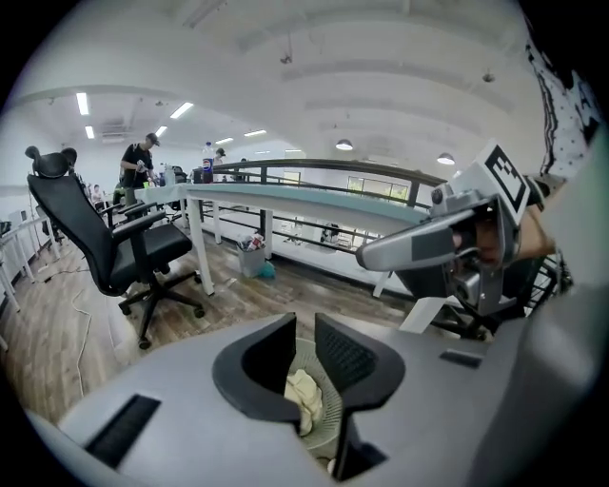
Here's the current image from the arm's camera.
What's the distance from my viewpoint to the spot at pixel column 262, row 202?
16 in
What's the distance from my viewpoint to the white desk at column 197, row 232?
28 in
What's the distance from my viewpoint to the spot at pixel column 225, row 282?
42 in
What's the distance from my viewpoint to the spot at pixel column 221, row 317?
30 in
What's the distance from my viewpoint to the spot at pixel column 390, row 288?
43 in
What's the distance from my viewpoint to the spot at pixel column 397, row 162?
204 in
